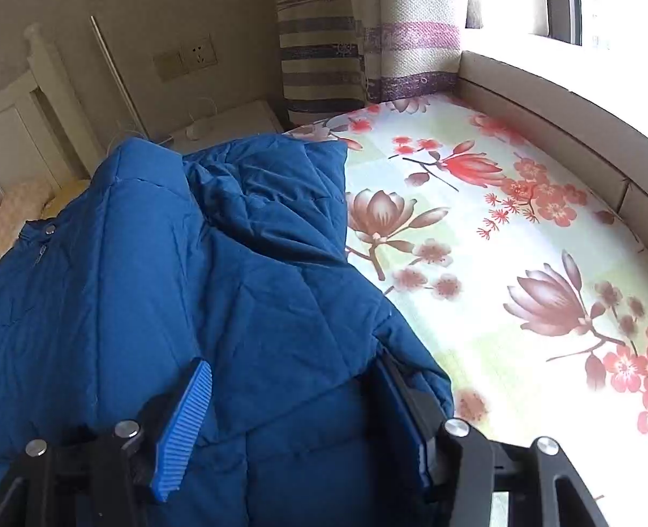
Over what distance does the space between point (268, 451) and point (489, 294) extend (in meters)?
0.13

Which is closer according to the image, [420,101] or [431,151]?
[431,151]

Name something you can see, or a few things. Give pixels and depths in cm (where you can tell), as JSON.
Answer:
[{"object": "folded shoulder", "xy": [282, 230], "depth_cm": 15.4}, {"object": "floral bedsheet", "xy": [533, 251], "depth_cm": 17.1}, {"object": "curtain", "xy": [345, 36], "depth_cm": 54.4}, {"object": "jacket", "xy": [78, 305]}]

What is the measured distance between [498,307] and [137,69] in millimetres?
1012

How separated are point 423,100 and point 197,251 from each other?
0.29m

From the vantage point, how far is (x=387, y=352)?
0.11 metres

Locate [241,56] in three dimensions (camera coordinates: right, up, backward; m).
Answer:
(-0.220, 0.602, -0.801)

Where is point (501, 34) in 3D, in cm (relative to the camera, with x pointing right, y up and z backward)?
(32.2, 40.2, -41.5)

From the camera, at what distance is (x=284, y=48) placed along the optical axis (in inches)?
23.87

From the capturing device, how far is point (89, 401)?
0.249 ft

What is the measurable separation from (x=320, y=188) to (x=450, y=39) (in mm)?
255

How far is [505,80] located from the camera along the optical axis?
0.26 metres

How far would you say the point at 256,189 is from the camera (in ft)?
0.60

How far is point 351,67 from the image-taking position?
1.915 feet

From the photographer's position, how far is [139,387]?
0.09 m

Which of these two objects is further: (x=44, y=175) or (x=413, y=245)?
(x=44, y=175)

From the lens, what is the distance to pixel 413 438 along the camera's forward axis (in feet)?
0.25

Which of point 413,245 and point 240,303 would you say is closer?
point 240,303
